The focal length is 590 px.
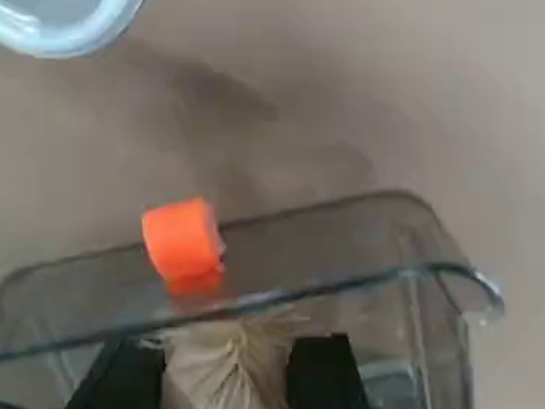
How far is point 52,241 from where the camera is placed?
0.730ft

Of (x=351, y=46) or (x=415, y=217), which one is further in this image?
(x=415, y=217)

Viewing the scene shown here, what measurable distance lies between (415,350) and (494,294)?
0.135 feet

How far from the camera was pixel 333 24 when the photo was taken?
0.618 ft

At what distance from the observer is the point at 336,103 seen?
20.2cm

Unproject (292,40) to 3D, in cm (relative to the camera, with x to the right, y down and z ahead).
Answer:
(0.7, -5.4, 19.0)

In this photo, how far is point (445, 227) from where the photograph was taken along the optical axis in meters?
0.228

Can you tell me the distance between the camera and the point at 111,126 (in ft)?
0.660

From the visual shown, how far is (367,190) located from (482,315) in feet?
0.265

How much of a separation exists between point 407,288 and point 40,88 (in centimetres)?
15.7

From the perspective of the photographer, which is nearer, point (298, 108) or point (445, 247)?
point (298, 108)

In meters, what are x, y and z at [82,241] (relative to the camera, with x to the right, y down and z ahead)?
(-0.072, 0.014, 0.223)

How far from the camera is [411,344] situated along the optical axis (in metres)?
0.254

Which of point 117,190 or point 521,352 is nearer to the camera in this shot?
point 117,190

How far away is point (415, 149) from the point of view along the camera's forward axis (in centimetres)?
21.1

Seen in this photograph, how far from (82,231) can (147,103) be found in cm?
5.8

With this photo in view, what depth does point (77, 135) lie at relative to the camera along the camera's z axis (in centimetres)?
20.2

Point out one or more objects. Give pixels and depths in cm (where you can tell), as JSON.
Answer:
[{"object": "clear drawer", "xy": [429, 291]}, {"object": "orange knob", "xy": [179, 238], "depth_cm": 13.8}]
